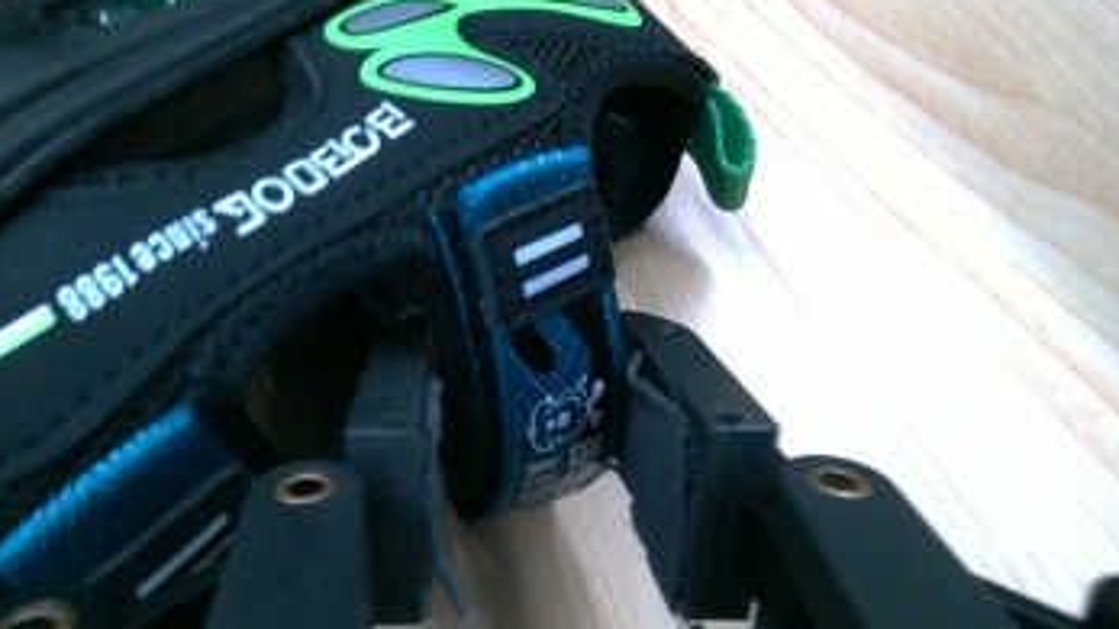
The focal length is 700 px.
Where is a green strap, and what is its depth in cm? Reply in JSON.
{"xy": [720, 146], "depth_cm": 13.3}
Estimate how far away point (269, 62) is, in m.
0.10
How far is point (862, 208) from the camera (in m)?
0.16
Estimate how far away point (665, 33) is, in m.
0.12
